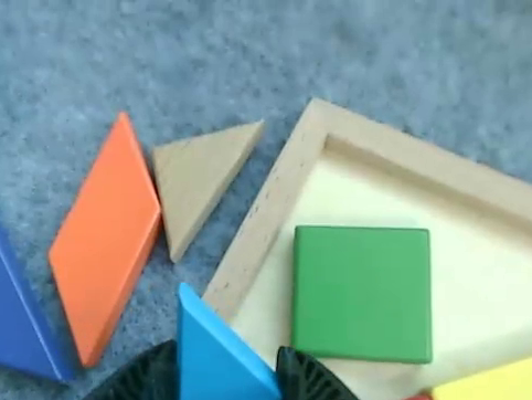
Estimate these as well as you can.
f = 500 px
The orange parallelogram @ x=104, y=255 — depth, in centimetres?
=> 14.1 cm
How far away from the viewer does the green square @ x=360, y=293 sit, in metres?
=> 0.131 m
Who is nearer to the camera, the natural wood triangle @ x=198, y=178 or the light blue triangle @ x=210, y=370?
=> the light blue triangle
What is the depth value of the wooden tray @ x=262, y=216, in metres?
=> 0.138 m
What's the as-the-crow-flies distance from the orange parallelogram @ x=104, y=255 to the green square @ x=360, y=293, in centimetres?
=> 7.1 cm
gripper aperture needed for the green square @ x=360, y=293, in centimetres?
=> 3.5 cm
